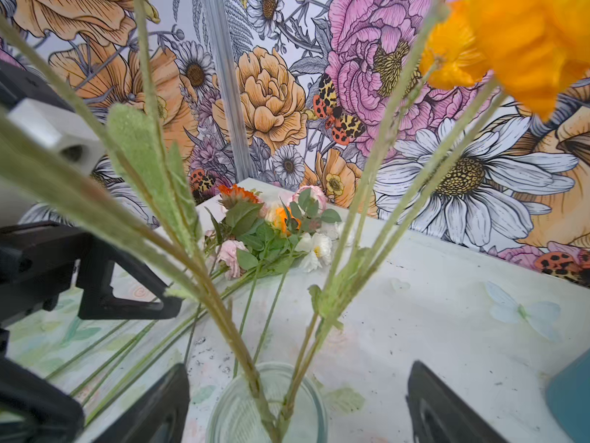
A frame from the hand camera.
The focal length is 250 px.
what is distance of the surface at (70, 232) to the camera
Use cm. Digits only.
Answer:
17.3
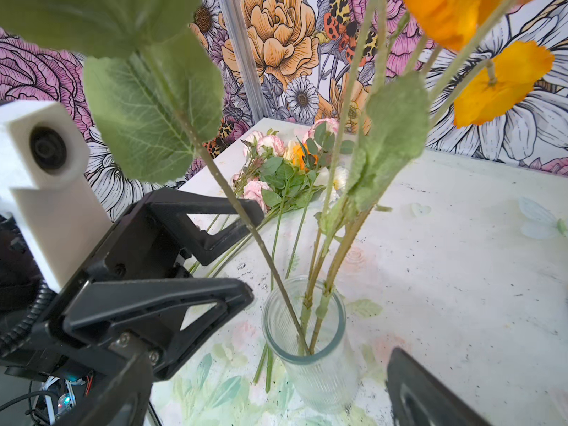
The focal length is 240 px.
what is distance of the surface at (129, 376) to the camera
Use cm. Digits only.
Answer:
7.3
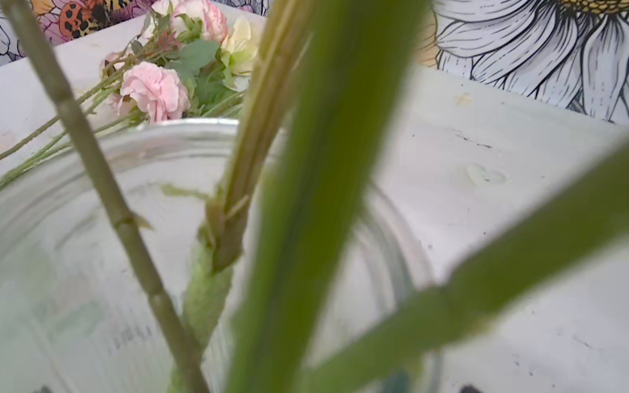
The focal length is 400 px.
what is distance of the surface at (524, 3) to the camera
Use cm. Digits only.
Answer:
49.7
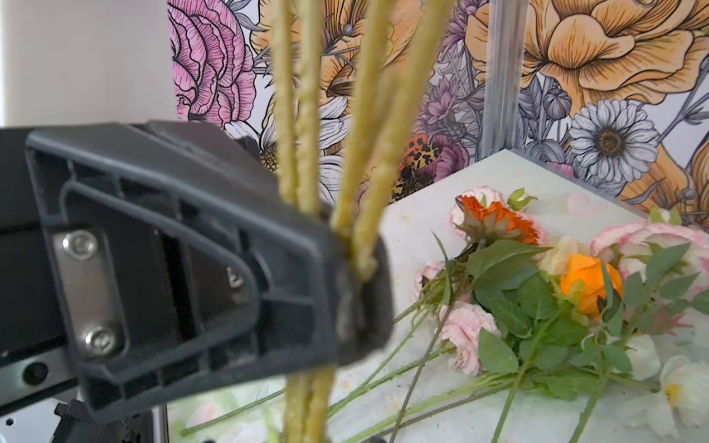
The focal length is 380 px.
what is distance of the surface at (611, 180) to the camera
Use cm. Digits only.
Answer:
66.1
